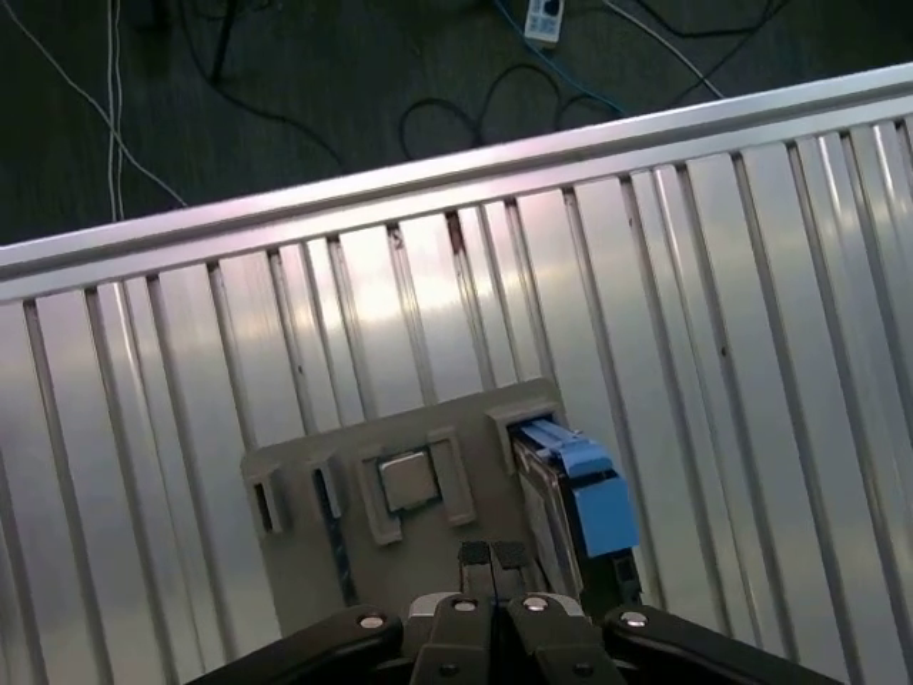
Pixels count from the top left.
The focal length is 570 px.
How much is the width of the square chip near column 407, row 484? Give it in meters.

About 0.032 m.

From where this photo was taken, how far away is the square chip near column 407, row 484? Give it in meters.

0.351 m from the camera.

